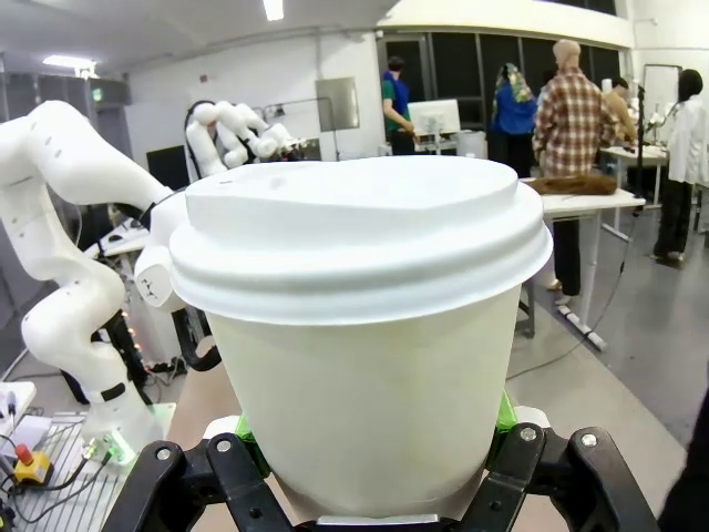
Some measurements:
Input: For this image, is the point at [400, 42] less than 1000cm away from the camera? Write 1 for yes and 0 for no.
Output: 1
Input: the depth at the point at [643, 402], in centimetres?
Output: approximately 155cm
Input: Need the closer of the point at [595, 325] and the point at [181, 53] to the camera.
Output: the point at [595, 325]
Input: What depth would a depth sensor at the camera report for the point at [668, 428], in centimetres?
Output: approximately 136cm
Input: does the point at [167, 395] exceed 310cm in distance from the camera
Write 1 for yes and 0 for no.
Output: 0
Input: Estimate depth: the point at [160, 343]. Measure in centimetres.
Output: approximately 237cm
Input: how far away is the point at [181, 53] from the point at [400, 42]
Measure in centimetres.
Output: approximately 338cm
